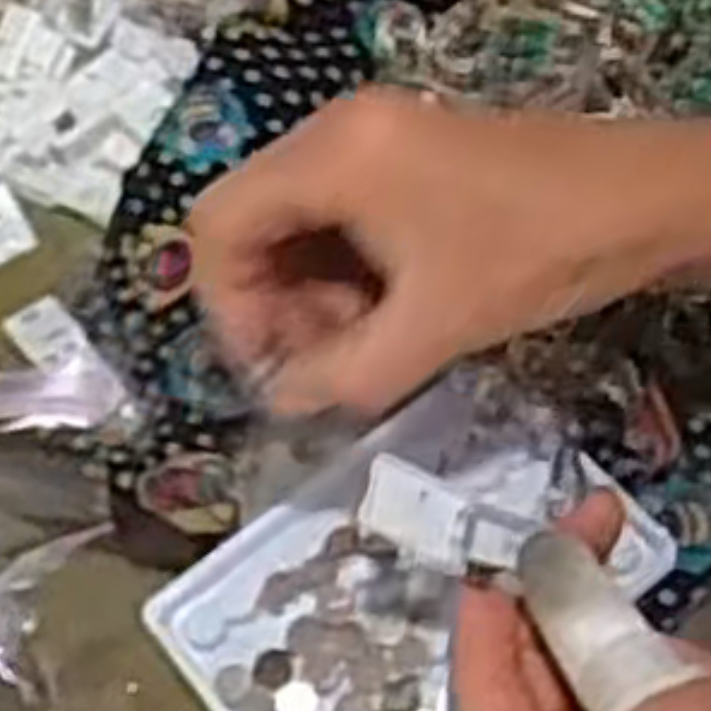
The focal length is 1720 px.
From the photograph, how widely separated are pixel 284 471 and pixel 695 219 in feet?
0.57

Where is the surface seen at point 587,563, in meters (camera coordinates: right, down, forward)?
(0.058, 0.052, 0.434)

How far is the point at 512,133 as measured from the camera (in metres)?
0.42

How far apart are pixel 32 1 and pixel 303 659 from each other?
0.29 metres

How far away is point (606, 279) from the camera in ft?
1.38

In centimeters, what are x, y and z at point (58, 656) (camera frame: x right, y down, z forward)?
(-8.8, 8.9, 53.3)

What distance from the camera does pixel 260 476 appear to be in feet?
1.76

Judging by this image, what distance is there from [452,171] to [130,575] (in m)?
0.19

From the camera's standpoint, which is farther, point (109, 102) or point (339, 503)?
point (109, 102)

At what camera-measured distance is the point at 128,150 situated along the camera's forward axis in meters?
0.63

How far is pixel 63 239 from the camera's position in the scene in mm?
627

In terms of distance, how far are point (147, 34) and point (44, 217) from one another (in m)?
0.08

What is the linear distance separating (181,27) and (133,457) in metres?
0.18

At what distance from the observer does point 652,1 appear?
594mm

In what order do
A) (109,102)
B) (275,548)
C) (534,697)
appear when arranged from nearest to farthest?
1. (534,697)
2. (275,548)
3. (109,102)

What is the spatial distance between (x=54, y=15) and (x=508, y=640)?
0.32 m

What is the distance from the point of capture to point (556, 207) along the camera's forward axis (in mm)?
413

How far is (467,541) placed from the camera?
1.441 feet

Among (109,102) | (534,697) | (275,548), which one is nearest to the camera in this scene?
(534,697)

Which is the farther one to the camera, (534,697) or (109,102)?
(109,102)

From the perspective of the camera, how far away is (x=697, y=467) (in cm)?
52.0

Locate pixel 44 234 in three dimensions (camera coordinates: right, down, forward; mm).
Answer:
(-111, -44, 630)

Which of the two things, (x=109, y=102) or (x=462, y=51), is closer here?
(x=462, y=51)
